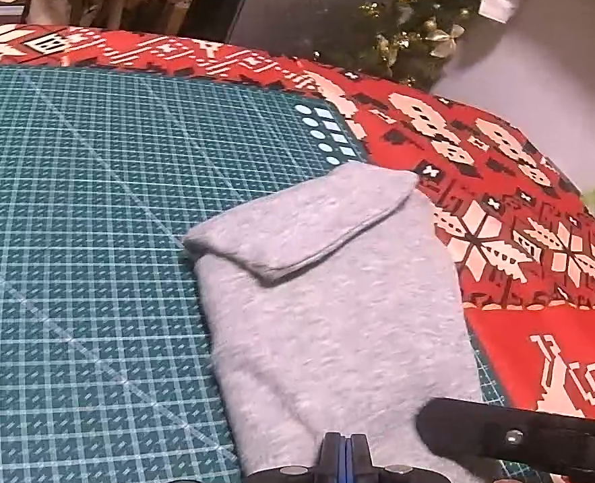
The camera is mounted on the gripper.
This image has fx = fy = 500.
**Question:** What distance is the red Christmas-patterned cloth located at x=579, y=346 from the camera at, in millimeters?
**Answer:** 303 mm

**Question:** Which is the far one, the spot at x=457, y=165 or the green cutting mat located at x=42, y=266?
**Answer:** The spot at x=457, y=165

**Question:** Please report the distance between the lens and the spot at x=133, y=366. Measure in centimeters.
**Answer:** 17.9 cm

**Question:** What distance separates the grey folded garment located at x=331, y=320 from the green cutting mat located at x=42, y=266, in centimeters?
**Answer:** 12.5 cm

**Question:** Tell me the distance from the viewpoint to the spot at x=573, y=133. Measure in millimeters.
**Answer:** 1085 mm

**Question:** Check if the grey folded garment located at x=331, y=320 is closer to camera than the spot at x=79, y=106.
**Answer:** Yes

